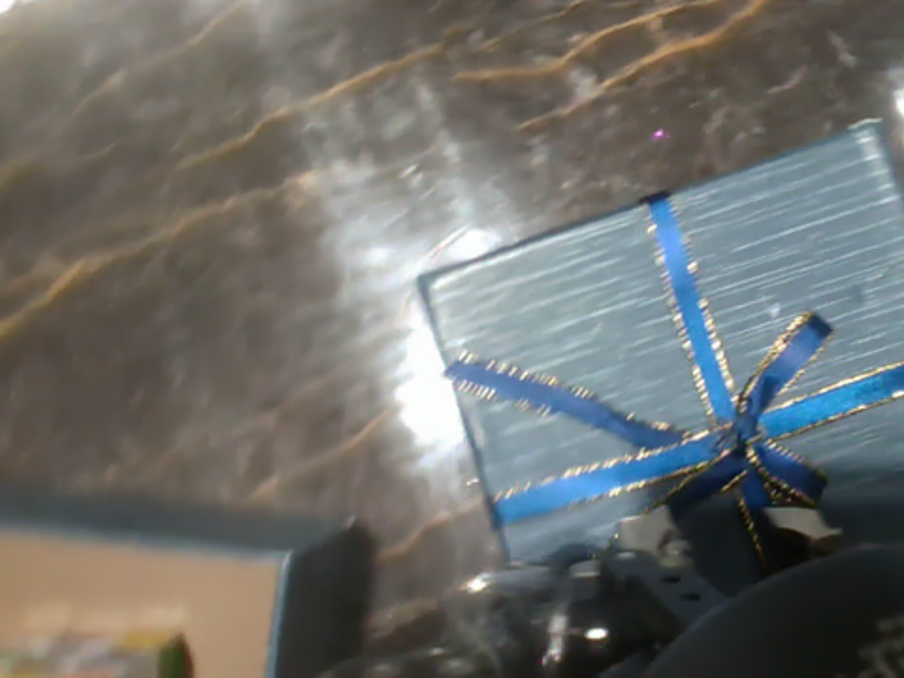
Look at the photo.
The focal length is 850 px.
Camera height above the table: 11.4 inches.
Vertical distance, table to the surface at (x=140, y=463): 0.0 inches.
